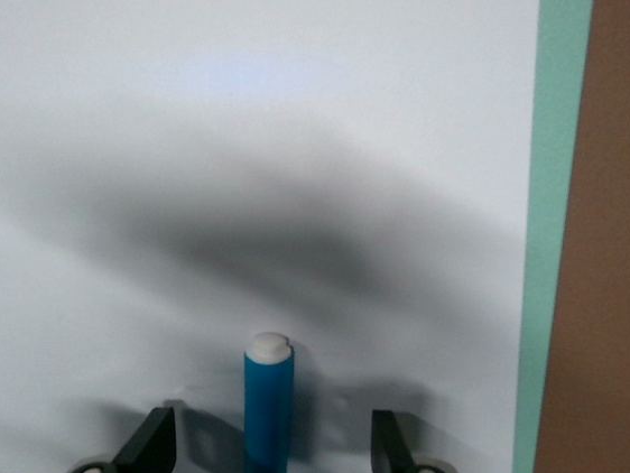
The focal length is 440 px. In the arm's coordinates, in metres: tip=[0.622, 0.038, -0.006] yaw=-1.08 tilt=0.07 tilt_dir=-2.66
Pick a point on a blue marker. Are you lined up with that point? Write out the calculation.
Blue marker: pixel (266, 437)
Spot straight below the gripper: (276, 428)
Gap right in the image ≈ -0.002 m
Gap up in the image ≈ 0.008 m (measured in the arm's xy plane; from this camera angle, the point appears below the landing spot)
Image right, in the arm's axes = (cos(yaw), sin(yaw)) = (cos(-1.08), sin(-1.08)) = (0.471, -0.882)
Image up, in the arm's axes = (-sin(yaw), cos(yaw)) = (0.882, 0.471)
Move = gap right · image right + gap up · image up = -0.002 · (0.471, -0.882) + 0.008 · (0.882, 0.471) = (0.006, 0.006) m
New position = tip + move = (0.622, 0.038) + (0.006, 0.006) = (0.628, 0.044) m
Distance to move = √(0.006² + 0.006²) = 0.008 m
Lined up (within 0.02 m)? 0.008 < 0.02, so yes
